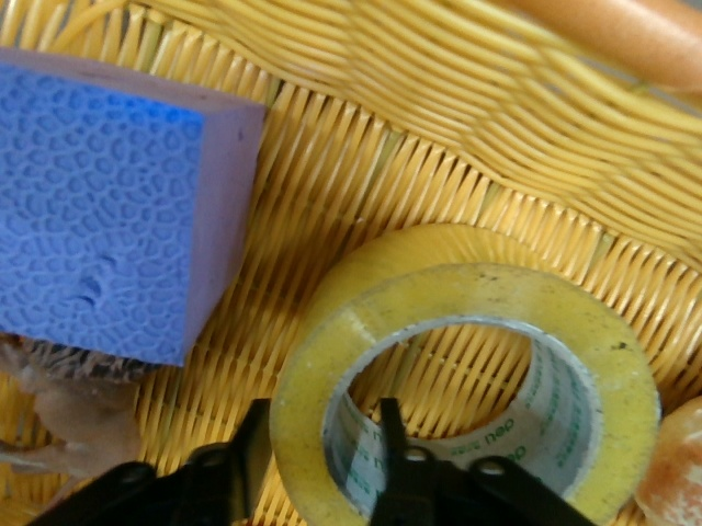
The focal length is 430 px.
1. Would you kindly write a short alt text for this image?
Black gripper fingers at a roll of tape in a yellow wicker basket, beside a blue-faced block.
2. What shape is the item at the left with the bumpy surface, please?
It is a block with flat faces and straight edges.
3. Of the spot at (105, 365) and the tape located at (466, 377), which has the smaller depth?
The spot at (105, 365)
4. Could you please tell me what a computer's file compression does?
It reduces the amount of storage space a file takes up by encoding its data more efficiently.
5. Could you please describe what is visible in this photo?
A yellow woven basket holds a roll of yellowish tape, a block with a textured blue face, and a few partly visible items near the edges. Black gripper fingers reach in from the bottom, with one of them overlapping the opening of the roll.
